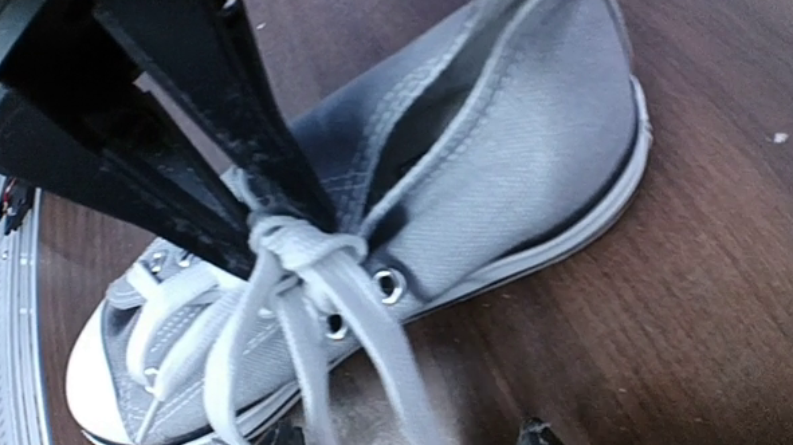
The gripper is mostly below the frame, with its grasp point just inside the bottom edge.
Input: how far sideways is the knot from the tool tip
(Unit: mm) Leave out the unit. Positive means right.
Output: -24
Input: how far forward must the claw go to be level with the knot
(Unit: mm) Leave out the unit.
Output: 22
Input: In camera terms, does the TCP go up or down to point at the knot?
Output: up
